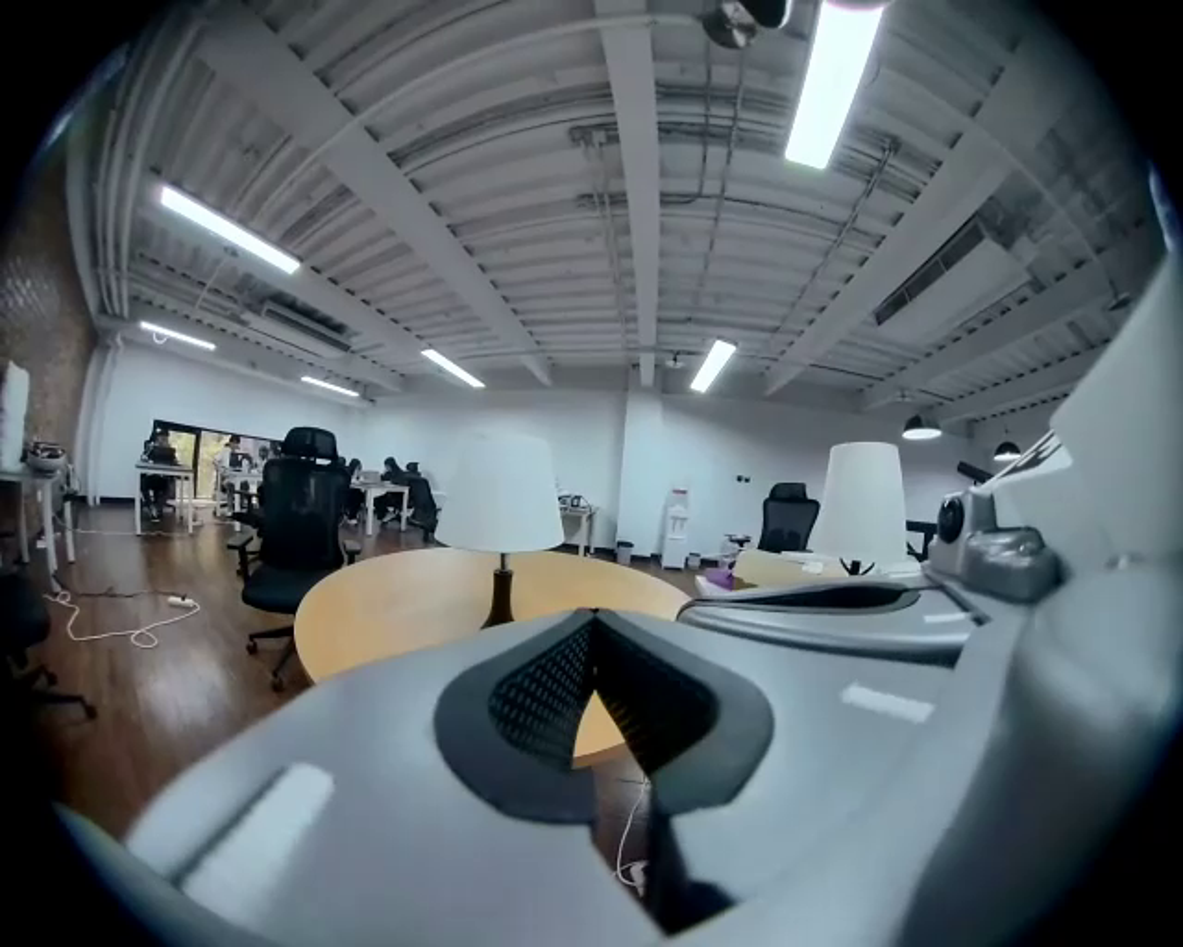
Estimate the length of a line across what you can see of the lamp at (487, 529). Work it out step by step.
Physical span ≈ 18.9 cm
Endpoints: (437, 537), (559, 519)
Apparent span = √((559 - 437)² + (537 - 519)²) = 123 px
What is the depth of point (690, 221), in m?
1.559
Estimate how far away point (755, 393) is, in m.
3.943
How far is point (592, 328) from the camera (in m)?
3.287
